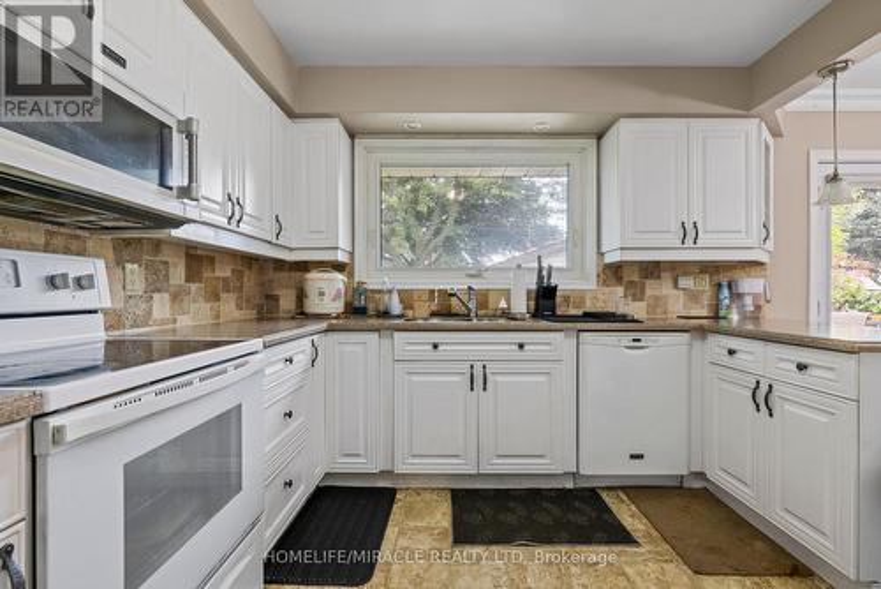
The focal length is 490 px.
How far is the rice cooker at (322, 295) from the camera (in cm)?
294.3
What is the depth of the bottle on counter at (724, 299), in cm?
310.9
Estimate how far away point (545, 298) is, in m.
3.029
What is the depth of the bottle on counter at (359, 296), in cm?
312.7
